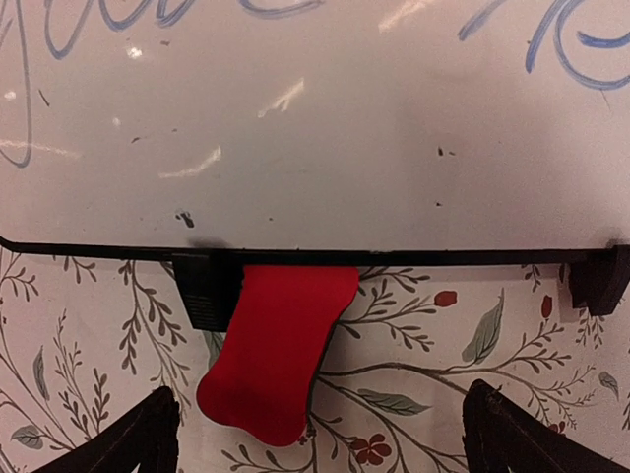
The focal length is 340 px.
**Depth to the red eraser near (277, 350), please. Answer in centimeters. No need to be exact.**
It's 10 centimetres away.

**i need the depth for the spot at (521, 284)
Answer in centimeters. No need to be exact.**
It's about 12 centimetres away.

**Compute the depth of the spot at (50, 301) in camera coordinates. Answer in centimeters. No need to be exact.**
Roughly 13 centimetres.

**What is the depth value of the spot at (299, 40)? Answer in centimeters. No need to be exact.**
Approximately 7 centimetres.

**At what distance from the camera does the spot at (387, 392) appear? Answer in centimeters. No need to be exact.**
Roughly 12 centimetres.

